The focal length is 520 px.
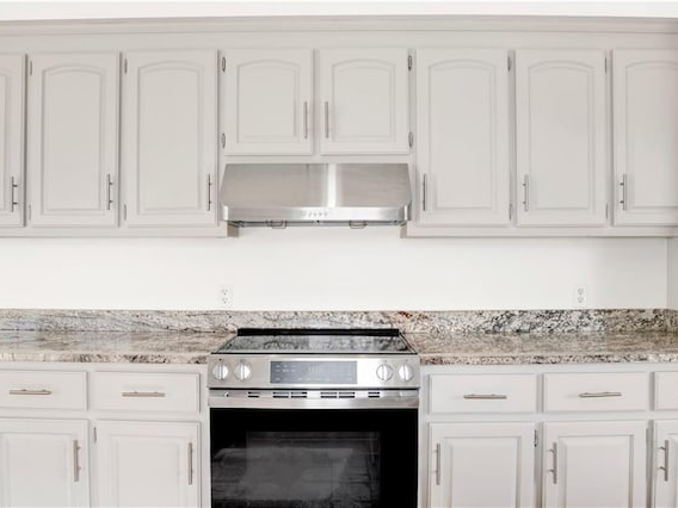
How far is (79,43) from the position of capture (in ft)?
7.76

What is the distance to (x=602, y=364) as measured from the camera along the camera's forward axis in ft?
6.80

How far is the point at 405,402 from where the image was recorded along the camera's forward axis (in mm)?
2003

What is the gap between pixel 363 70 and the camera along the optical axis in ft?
7.70

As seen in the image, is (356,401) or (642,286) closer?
(356,401)

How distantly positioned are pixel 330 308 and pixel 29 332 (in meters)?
1.50

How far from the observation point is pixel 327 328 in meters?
2.60

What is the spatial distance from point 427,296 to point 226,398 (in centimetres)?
115

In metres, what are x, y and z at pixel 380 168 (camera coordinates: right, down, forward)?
(0.18, -0.38, 2.31)

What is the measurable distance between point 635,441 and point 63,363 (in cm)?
228

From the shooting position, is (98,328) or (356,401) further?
(98,328)

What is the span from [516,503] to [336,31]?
212cm

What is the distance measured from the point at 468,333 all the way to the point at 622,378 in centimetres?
71

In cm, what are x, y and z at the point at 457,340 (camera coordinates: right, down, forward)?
(54, 40, 240)

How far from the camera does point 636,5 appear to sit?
2.70 m

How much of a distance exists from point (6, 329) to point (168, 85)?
1.49 meters

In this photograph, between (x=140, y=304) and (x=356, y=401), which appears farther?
(x=140, y=304)

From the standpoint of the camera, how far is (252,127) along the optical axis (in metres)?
2.34

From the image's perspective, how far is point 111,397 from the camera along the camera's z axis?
2056 mm

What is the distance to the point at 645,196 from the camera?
93.4 inches

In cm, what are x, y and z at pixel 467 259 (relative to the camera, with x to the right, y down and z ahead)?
(65, 3, 266)
